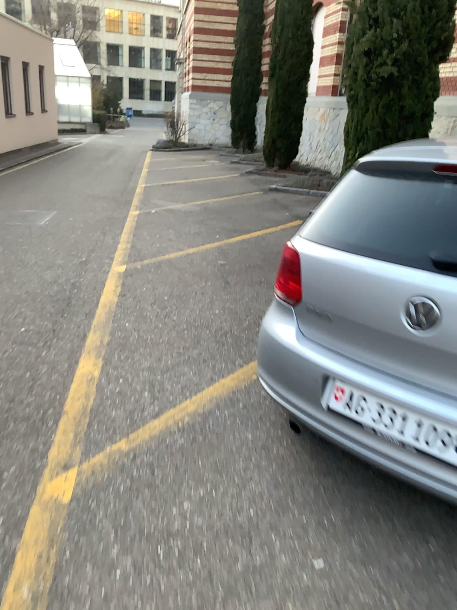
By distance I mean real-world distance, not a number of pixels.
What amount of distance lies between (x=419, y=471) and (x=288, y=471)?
2.10 feet

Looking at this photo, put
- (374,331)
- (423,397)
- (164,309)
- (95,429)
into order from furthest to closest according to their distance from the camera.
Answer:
(164,309)
(95,429)
(374,331)
(423,397)

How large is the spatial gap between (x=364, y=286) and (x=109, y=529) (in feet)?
4.28

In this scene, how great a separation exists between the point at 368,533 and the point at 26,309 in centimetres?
298

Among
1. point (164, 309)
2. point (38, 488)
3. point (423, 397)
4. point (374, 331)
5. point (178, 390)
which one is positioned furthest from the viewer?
point (164, 309)

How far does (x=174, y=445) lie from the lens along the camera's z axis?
2416 mm

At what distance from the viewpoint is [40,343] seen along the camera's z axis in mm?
3377

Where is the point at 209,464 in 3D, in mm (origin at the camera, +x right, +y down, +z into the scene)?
(-82, 753, 2297)

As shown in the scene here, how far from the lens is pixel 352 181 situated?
6.95 feet

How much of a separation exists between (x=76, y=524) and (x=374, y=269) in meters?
1.46

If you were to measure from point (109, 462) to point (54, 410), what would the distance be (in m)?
0.55

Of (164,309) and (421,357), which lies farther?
(164,309)

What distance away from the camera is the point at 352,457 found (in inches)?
93.7

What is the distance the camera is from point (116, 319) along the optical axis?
3.81 metres

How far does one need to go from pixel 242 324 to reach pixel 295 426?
4.30 feet

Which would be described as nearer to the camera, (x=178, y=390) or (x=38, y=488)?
(x=38, y=488)

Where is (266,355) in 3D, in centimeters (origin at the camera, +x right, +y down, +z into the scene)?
(17, 24, 217)

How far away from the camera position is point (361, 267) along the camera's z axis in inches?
71.6

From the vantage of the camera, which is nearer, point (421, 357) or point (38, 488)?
point (421, 357)

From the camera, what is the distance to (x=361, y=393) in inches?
71.4

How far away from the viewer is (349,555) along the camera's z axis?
182 centimetres

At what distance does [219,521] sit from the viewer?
1.95 metres

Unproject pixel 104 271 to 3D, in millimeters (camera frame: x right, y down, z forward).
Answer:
(-1168, -253, 4816)
